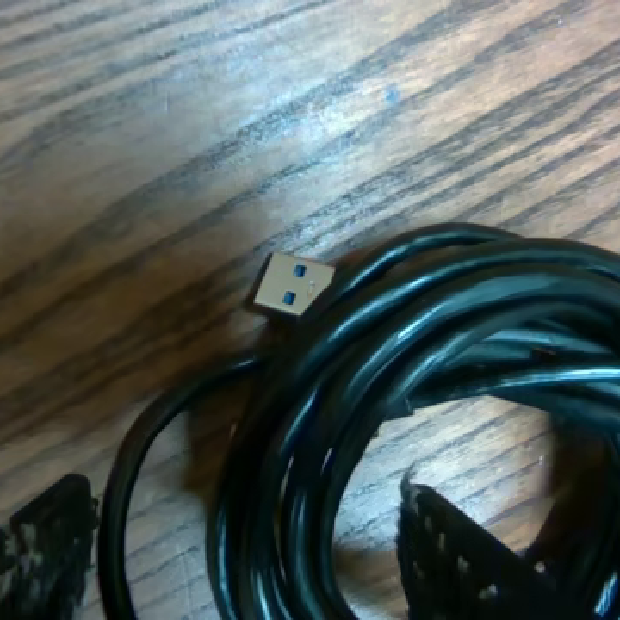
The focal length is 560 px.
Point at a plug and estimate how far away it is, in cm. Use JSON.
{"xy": [297, 278], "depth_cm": 11.5}
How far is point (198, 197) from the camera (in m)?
0.111
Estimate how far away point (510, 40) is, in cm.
11.3
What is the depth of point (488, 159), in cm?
11.6
